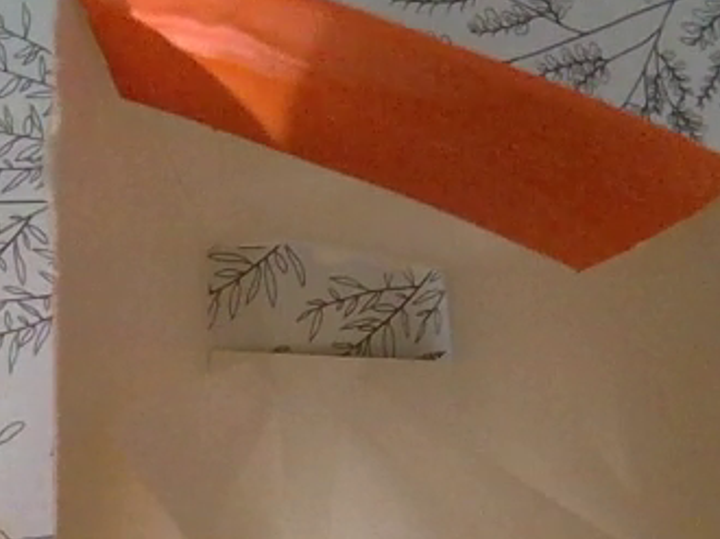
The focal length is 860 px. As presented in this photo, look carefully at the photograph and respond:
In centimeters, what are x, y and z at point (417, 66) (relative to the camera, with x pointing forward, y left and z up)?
(6.4, -0.4, 1.5)

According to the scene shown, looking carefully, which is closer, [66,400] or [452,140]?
[452,140]

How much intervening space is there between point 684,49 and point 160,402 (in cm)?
15.7

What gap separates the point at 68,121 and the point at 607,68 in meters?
0.131

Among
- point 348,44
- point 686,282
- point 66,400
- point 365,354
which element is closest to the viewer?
point 348,44

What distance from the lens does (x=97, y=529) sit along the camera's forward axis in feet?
0.566

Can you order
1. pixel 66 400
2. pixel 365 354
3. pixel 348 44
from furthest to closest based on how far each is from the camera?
pixel 365 354, pixel 66 400, pixel 348 44

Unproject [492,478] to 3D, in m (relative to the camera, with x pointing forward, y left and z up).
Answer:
(0.197, -0.030, -0.048)

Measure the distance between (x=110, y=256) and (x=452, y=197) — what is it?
122 mm

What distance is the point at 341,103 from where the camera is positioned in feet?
0.221

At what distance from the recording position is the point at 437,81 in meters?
0.065

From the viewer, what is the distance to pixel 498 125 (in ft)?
0.217

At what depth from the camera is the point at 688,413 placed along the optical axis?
0.216 metres

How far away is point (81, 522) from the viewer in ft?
0.564

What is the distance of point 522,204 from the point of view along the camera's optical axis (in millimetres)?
72

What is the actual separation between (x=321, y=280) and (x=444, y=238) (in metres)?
0.030

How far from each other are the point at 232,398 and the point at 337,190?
0.167ft

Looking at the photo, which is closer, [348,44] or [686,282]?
[348,44]

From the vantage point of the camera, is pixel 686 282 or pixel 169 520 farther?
pixel 686 282

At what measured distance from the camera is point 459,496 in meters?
0.193

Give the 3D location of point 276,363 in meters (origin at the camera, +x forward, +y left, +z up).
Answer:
(0.188, 0.019, -0.021)

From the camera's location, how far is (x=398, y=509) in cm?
18.9

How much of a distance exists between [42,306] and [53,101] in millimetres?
45
